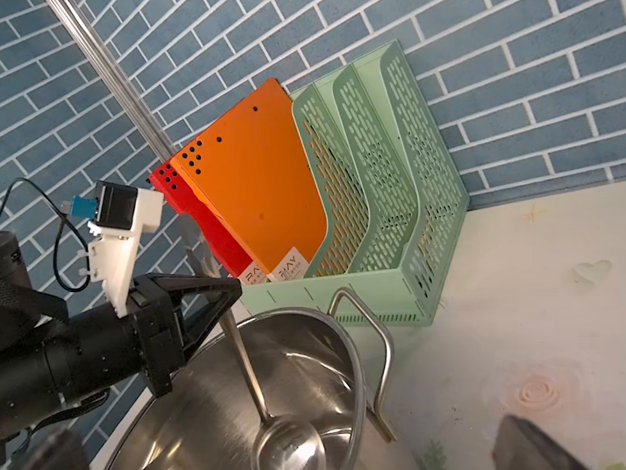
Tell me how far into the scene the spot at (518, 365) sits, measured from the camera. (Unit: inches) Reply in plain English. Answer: The spot at (518, 365) appears at a camera distance of 18.6 inches.
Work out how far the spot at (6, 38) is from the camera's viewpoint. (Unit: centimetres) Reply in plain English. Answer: The distance between the lens and the spot at (6, 38) is 75.5 centimetres.
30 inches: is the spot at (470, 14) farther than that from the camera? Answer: no
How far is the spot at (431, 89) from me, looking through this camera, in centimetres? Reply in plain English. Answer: The distance from the camera to the spot at (431, 89) is 65.9 centimetres.
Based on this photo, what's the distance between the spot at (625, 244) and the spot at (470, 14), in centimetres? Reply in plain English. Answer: The distance of the spot at (625, 244) from the spot at (470, 14) is about 32.0 centimetres.
